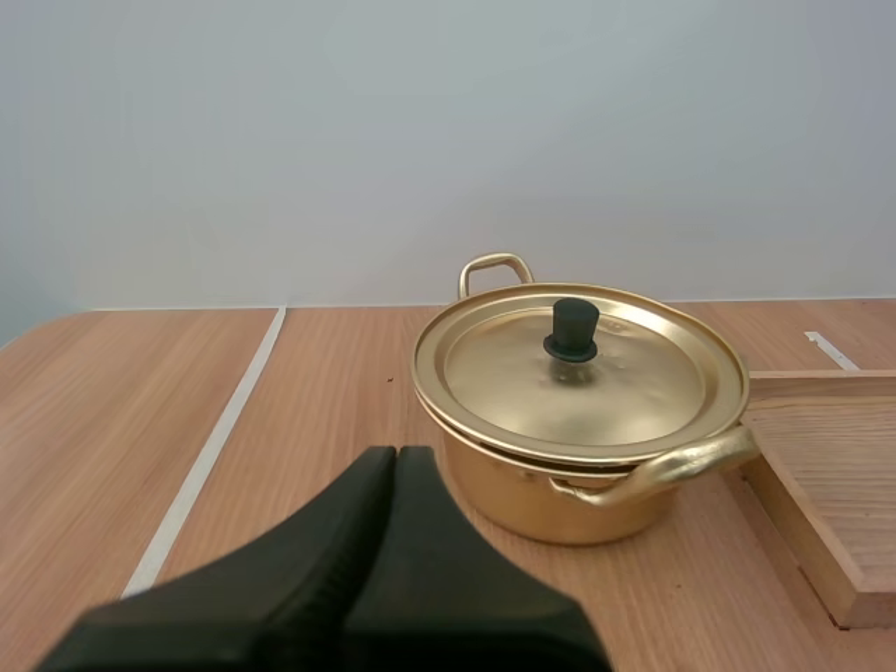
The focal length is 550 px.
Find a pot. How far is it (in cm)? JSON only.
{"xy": [560, 493], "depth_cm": 23.0}
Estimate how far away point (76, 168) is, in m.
0.43
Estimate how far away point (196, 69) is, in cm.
39.1
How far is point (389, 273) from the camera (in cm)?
47.9
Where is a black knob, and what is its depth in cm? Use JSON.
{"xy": [569, 326], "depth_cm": 26.8}
